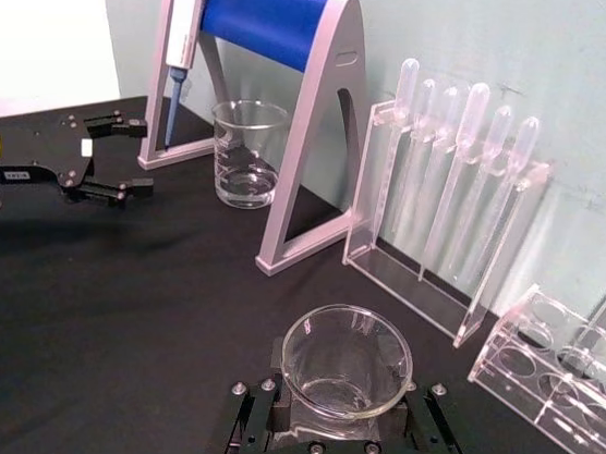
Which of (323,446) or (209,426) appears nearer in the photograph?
(323,446)

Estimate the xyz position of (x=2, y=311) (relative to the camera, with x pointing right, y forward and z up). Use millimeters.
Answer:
(-270, 392, -76)

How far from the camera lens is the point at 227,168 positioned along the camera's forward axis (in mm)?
533

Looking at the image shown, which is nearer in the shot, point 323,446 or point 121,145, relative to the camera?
point 323,446

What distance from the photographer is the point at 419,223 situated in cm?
47.8

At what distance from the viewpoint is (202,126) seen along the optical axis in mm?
748

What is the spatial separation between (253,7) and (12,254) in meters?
0.357

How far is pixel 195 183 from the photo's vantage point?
59.9cm

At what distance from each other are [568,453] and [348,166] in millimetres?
366

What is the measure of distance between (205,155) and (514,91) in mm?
457

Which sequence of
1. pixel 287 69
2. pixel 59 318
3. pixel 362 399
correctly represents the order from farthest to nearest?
1. pixel 287 69
2. pixel 59 318
3. pixel 362 399

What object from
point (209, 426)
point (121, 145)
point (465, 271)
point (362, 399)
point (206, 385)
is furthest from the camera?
point (121, 145)

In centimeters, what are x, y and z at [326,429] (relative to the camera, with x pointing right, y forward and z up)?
(0.8, 14.0, -6.6)

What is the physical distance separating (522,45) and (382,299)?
266 mm

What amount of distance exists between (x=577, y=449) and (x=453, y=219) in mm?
219

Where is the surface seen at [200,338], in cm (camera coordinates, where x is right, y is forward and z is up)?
(-9.2, 38.9, -9.9)

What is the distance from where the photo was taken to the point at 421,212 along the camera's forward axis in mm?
468

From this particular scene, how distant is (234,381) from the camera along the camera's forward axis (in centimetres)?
35.7

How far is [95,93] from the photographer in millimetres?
1041

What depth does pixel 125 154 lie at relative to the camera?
649 mm

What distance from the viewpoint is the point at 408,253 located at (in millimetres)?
504

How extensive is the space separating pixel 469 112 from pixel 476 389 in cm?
23.4
